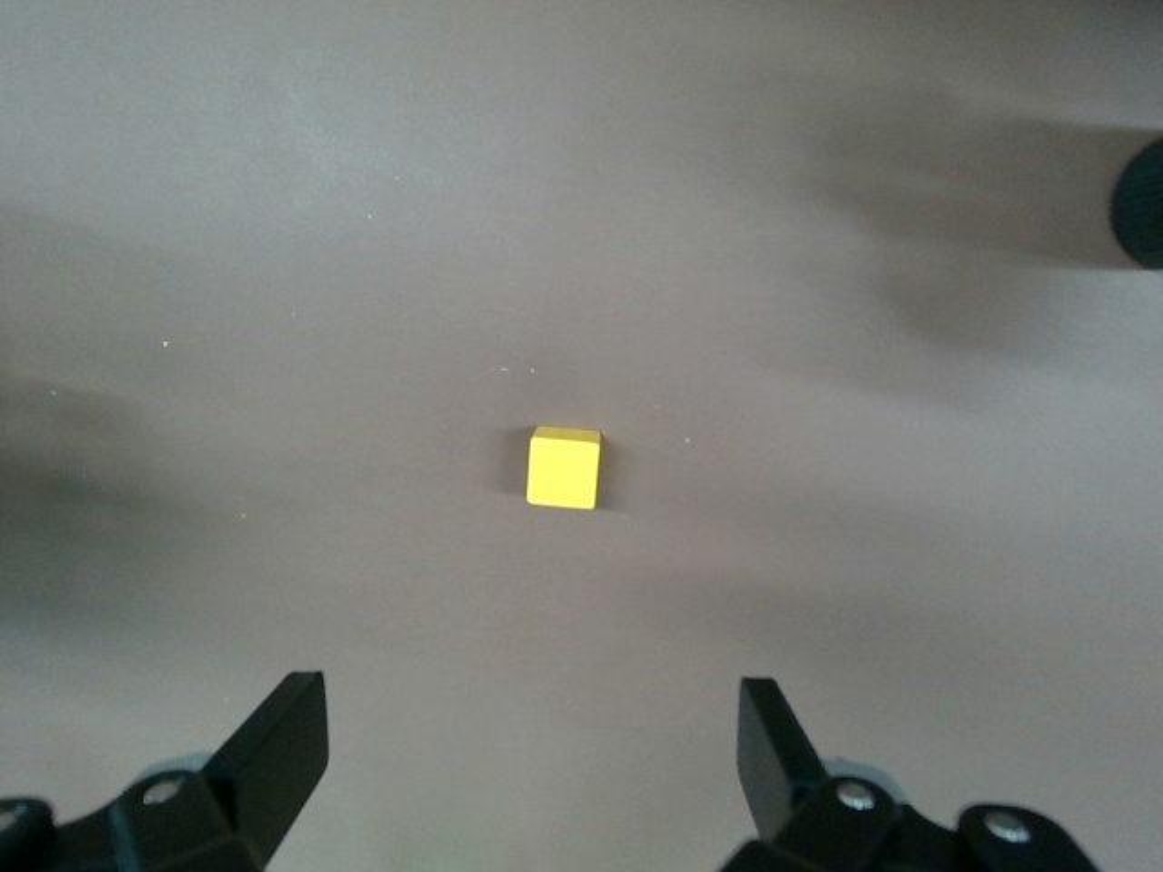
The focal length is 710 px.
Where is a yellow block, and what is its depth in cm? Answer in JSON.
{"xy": [564, 455], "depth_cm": 50.3}
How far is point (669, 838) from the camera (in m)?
0.620
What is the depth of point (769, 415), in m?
0.541
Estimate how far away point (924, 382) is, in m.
0.533
